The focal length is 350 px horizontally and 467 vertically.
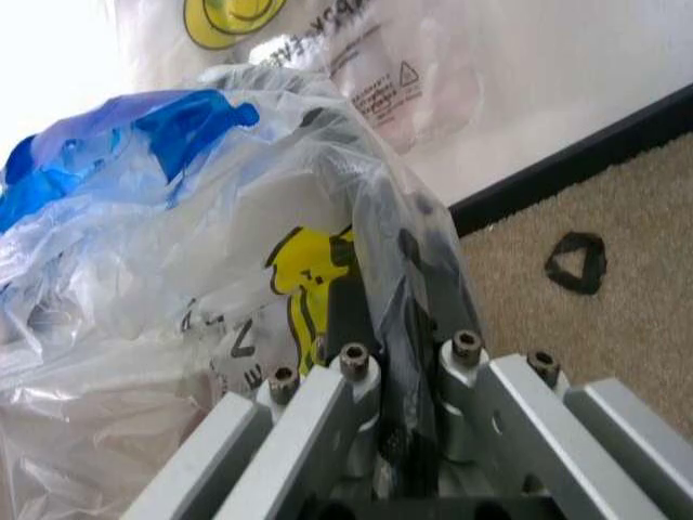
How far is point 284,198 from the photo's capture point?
117mm

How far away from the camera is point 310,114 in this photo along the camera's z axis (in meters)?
0.119

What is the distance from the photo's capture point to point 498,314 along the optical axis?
44.8 cm

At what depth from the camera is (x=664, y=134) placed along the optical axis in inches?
16.04

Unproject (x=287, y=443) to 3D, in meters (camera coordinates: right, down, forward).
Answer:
(-0.010, 0.024, 0.063)

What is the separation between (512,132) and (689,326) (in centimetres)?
22.6

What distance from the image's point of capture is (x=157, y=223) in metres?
0.128

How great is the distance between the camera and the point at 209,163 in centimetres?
11.8

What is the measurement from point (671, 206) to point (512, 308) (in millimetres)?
185

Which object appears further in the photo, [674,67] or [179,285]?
[674,67]

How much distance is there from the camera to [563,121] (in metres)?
0.410

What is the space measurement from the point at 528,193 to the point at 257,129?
0.450 metres

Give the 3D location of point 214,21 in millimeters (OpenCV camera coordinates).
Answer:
(-121, -172, 329)

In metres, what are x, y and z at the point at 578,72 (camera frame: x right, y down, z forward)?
(0.256, -0.156, 0.375)

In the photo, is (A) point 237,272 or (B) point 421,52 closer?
(A) point 237,272

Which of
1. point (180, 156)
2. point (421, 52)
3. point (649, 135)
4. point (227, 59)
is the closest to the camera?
point (180, 156)

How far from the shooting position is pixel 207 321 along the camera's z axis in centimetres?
14.3

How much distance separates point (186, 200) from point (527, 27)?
372 mm

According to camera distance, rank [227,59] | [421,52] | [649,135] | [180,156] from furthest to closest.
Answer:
[649,135] > [227,59] > [421,52] > [180,156]

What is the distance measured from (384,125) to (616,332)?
295 mm

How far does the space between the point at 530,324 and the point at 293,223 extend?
1.284 feet

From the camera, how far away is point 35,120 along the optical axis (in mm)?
443

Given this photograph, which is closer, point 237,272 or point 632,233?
point 237,272
